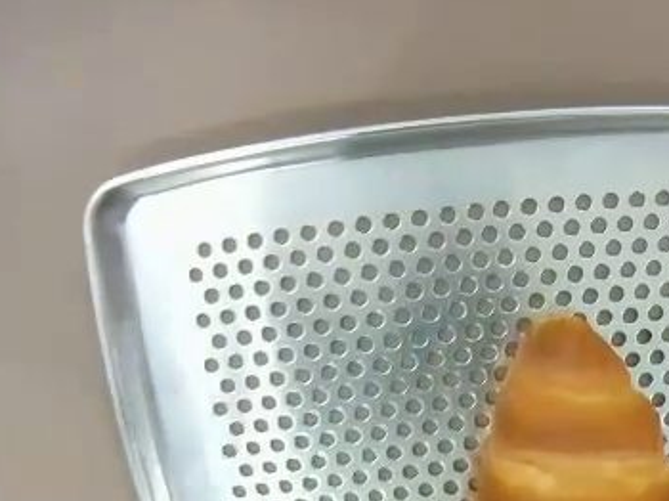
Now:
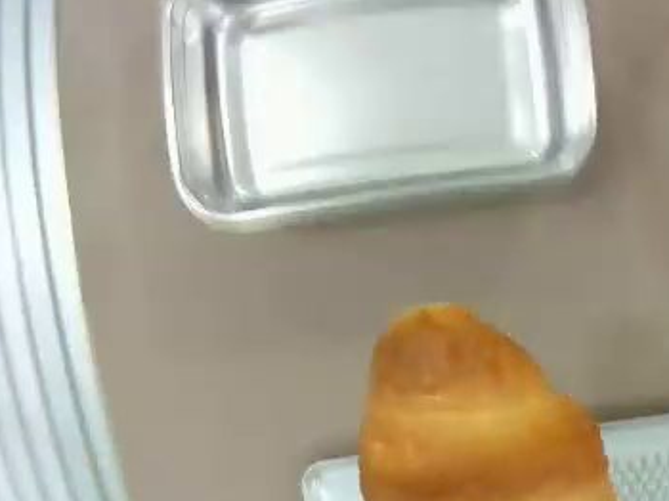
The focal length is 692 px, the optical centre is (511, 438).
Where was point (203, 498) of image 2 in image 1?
out of view
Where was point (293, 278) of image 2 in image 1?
out of view
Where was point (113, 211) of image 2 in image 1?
out of view
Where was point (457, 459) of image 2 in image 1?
moved
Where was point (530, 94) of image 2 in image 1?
out of view
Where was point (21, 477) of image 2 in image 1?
out of view
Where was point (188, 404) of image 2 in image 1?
out of view
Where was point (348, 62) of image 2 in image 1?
out of view
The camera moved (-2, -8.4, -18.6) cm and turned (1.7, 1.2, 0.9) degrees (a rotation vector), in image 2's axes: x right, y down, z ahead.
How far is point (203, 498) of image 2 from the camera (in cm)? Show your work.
Match in image 1: out of view, so can't triangulate
Depth by eye: about 36.3 cm
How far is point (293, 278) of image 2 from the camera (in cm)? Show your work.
Match in image 1: out of view, so can't triangulate
Depth by eye: about 33.5 cm
